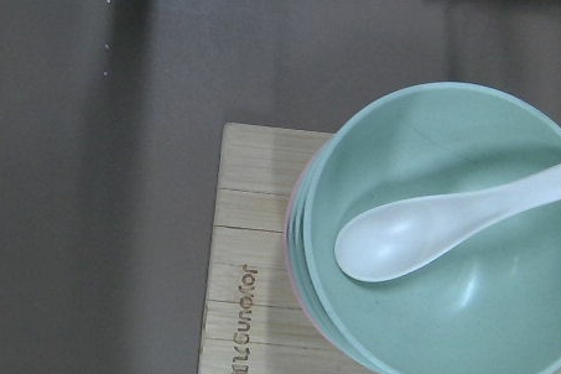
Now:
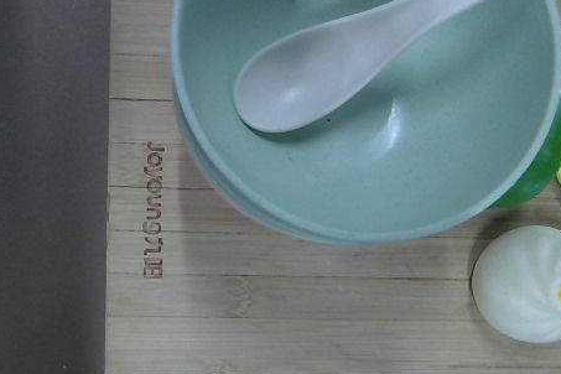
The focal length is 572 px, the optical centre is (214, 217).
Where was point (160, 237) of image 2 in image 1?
[247, 347]
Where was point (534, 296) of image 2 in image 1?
out of view
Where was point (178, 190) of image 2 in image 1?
[266, 307]
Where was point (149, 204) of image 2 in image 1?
[240, 318]
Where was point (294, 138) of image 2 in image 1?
[381, 286]
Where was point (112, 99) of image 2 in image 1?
[216, 226]
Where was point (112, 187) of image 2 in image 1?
[209, 301]
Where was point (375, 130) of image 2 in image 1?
[449, 283]
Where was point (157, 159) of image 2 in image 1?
[251, 279]
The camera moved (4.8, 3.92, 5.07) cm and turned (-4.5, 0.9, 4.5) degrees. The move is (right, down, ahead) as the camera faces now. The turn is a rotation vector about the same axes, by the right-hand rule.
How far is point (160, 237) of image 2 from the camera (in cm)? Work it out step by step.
In image 1: (247, 347)
Lens distortion: small
With the camera's turn undone = (247, 347) rotated by (4.5, -0.9, -4.5) degrees = (246, 298)
Parallax in x = 246 − 160 = 86 px
Pixels from centre = 246 − 214 = 32 px
Depth = (focal length × move right − pixels from centre × move ahead) / parallax = (572 × 4.8 − 32 × 5.07) / 86 = (2745.6 − 162.24) / 86 = 2583.36 / 86 = 30.0 cm
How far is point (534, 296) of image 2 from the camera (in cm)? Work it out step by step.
In image 1: out of view, so can't triangulate
Depth by eye ≈ 28.1 cm
